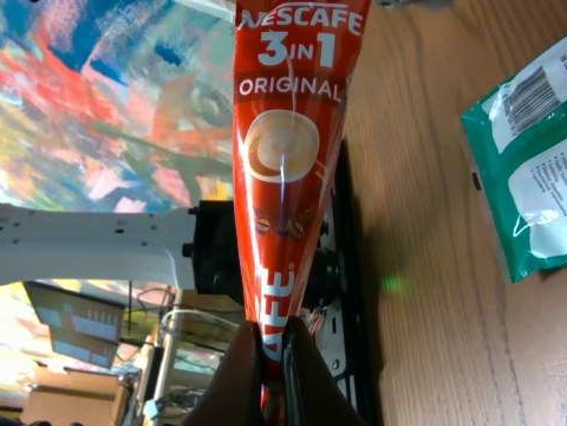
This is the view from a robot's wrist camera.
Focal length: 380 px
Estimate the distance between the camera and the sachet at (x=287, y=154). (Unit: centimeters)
It's roughly 8.7 centimeters from the lens.
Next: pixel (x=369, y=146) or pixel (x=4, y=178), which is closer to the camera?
The nearer one is pixel (x=369, y=146).
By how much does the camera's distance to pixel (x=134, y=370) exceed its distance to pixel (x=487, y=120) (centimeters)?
186.4 centimeters.
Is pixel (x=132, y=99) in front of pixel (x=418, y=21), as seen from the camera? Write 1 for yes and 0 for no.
0
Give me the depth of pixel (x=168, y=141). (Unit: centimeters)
103.5 centimeters, roughly.
